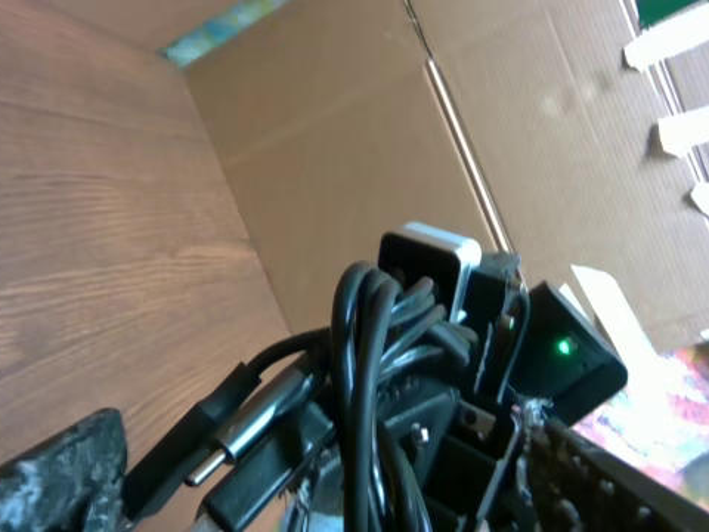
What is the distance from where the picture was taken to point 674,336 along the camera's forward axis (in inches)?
31.17

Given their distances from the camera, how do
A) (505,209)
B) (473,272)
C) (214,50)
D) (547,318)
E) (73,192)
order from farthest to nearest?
(214,50) → (505,209) → (73,192) → (547,318) → (473,272)

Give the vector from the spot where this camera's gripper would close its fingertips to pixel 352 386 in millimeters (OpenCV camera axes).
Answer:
(4, -4, 25)

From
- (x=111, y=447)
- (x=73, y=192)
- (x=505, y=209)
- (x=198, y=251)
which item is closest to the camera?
(x=111, y=447)

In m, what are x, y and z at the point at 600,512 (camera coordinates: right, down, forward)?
(0.037, 0.037, 0.072)

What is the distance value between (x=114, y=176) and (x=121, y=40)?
0.953 ft

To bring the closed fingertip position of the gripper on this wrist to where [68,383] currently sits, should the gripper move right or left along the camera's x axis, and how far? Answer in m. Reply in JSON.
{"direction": "left", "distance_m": 0.282}

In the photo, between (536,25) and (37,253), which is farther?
(536,25)

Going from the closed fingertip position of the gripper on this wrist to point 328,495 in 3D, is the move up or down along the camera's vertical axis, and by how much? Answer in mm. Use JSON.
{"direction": "down", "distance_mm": 46}

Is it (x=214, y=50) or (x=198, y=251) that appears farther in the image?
(x=214, y=50)

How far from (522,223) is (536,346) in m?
0.593

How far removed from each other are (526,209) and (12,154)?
728 mm

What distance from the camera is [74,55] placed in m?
0.653

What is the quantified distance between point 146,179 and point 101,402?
0.346 meters

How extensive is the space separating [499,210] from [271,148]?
16.99 inches

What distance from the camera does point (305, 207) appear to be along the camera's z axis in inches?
35.56

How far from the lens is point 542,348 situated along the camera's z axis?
0.265m

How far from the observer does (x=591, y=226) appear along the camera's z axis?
2.607ft

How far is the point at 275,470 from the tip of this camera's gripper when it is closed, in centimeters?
3.5

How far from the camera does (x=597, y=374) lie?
261 millimetres

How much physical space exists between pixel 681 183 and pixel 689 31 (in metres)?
0.221

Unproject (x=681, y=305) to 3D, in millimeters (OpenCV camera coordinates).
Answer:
(521, 62, 782)

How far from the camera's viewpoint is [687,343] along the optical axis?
0.788 meters

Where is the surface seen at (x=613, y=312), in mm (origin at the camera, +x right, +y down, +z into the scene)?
(428, 77, 808)

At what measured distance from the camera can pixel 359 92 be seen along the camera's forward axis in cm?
84.7

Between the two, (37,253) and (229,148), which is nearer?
(37,253)

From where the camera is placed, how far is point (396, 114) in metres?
0.838
